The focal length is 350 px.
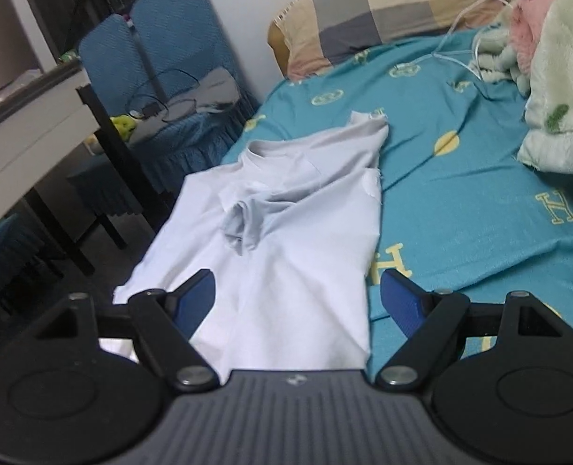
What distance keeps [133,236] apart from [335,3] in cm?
133.4

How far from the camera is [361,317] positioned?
0.896ft

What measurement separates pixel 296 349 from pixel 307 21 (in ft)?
3.283

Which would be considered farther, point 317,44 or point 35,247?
point 35,247

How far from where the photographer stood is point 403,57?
2.358 feet

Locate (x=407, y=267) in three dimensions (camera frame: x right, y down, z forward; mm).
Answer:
(110, 34, 306)

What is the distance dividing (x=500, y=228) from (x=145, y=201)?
35.75 inches

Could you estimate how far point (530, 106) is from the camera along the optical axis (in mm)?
327

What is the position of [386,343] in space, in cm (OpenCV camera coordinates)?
(7.8, 8.9, 25.8)

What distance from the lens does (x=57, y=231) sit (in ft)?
4.415

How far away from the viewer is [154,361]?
6.6 centimetres

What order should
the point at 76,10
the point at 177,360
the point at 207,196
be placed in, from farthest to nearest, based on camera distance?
1. the point at 76,10
2. the point at 207,196
3. the point at 177,360

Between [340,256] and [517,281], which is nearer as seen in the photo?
[517,281]

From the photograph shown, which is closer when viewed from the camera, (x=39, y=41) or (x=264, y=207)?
(x=264, y=207)

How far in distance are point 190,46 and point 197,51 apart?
0.134 ft

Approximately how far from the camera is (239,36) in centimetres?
122.6

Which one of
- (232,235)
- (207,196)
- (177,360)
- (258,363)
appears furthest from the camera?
(207,196)

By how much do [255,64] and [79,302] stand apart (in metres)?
1.400

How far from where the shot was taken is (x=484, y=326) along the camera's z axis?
81 mm

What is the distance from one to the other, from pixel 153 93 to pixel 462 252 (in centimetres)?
141.9

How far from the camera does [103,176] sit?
3.904 ft

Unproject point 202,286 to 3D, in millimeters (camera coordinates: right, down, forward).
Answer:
(-30, 20, 121)

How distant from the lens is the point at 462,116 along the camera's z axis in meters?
0.450
